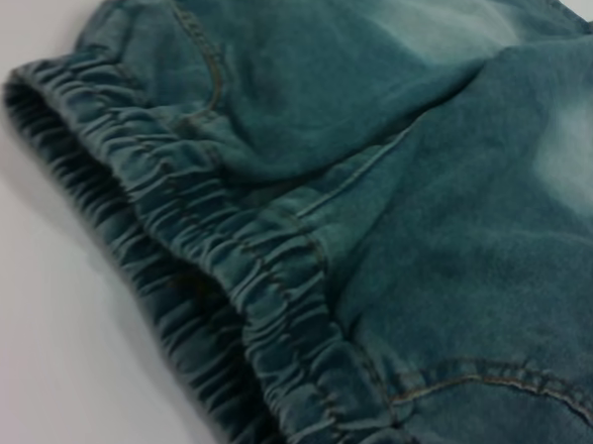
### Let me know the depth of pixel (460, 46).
16.9 in

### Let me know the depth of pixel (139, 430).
8.2 in

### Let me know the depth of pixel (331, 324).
9.4 in

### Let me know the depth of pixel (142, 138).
9.4 in

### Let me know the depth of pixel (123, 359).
8.6 in

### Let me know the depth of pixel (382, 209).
11.5 in

